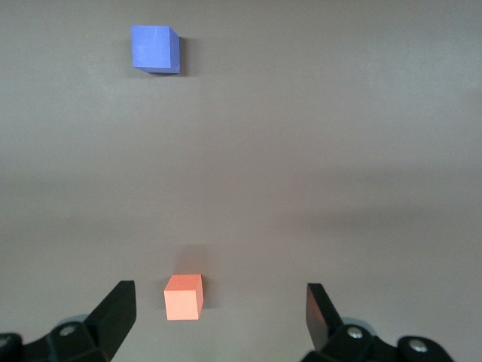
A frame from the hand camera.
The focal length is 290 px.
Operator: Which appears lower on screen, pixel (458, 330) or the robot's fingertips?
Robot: Pixel (458, 330)
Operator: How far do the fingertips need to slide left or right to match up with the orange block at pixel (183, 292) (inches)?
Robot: left: 3.8
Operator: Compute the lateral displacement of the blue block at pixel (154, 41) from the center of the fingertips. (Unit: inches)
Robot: left: 4.8
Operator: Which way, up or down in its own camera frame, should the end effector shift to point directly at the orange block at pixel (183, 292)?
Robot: down
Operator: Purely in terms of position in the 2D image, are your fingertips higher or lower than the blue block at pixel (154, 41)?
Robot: Lower
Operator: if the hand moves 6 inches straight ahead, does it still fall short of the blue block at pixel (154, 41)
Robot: Yes
